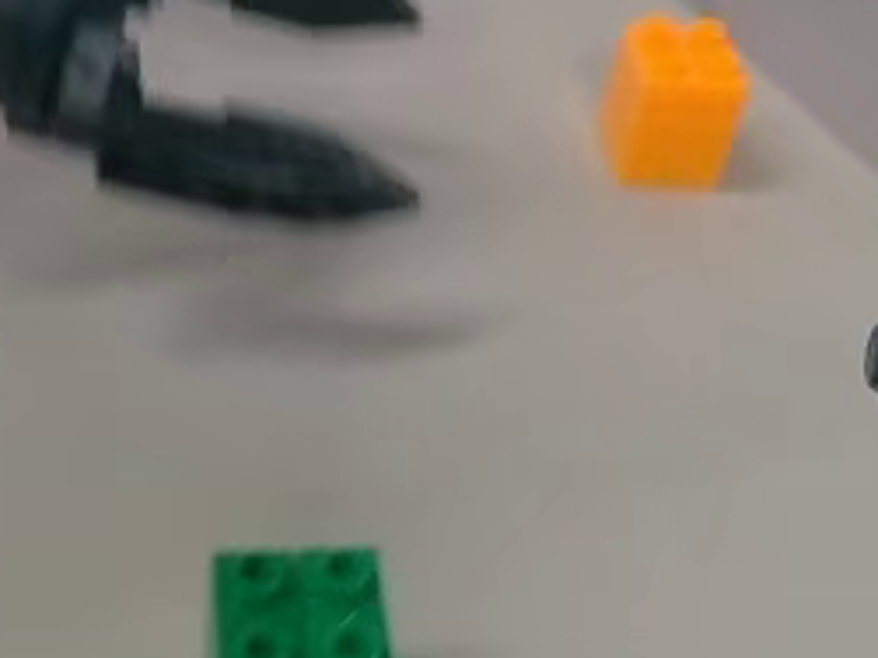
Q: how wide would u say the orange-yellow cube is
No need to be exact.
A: 0.04 m.
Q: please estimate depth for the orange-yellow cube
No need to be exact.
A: 0.39 m.
